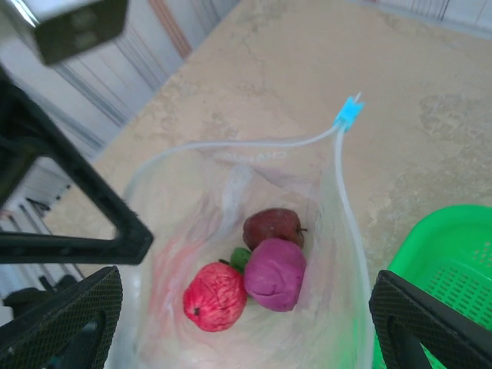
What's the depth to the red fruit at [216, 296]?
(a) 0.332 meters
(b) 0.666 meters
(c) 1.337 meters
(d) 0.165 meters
a
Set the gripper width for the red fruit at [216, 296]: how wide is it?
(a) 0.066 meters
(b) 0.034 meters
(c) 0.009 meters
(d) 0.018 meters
a
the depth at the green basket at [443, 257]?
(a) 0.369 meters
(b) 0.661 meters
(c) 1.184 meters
a
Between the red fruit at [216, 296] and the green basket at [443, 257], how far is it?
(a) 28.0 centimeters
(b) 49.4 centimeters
a
